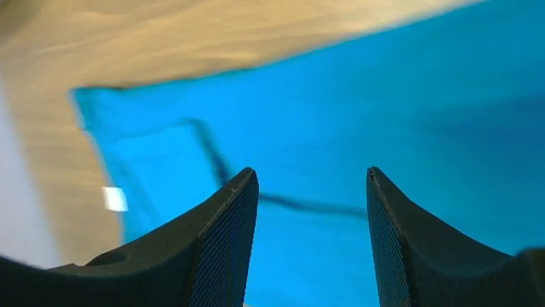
Q1. how far is the shirt at (432, 108) away from the gripper tips
A rough figure will do.
A1. The shirt at (432, 108) is located 8 cm from the end effector's fingertips.

